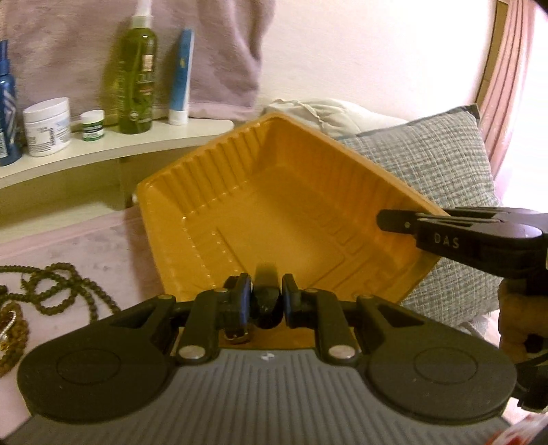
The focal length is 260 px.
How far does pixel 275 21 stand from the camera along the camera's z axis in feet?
1.15

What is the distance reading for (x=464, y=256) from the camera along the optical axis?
10.2 cm

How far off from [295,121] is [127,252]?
23.9 cm

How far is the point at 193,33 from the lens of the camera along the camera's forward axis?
0.816 feet

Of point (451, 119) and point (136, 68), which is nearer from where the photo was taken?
point (136, 68)

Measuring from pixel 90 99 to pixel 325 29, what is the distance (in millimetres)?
453

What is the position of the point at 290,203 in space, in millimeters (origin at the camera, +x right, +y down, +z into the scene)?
(26, -14, 283)

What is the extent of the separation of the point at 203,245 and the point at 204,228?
24 millimetres

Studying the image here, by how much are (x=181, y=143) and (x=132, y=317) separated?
0.25 metres

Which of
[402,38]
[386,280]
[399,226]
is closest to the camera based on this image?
[399,226]

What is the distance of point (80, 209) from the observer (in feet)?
0.93

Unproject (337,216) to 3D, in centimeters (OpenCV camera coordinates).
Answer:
(7.2, 0.0, 25.8)

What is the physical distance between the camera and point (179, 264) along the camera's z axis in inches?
8.18

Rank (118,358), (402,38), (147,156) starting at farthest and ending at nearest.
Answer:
(402,38)
(147,156)
(118,358)

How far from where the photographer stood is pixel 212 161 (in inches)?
11.63

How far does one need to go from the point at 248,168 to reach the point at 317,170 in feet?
0.30

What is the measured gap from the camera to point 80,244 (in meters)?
0.23

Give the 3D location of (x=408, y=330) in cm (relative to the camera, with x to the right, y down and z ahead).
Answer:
(4.2, 3.4, 6.3)

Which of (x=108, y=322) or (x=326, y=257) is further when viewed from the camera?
(x=326, y=257)

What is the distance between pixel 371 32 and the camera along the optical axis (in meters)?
0.48

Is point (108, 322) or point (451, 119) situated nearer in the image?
point (108, 322)

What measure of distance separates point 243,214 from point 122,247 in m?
0.14

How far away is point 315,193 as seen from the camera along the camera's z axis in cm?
28.4
